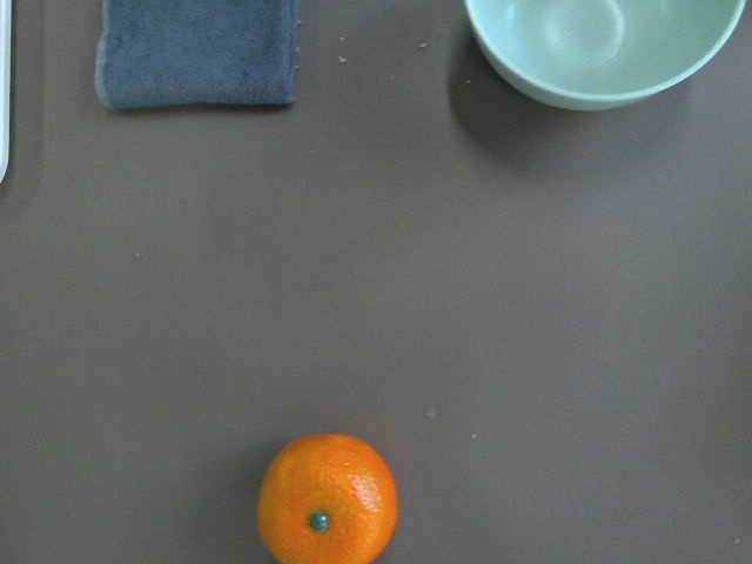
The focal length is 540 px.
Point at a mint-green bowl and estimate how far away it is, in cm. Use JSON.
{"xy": [599, 53], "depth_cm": 30.3}
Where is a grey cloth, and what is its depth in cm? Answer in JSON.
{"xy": [194, 53], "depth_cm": 33.3}
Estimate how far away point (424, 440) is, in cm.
31.0
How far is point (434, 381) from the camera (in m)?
0.312
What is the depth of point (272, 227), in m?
0.330
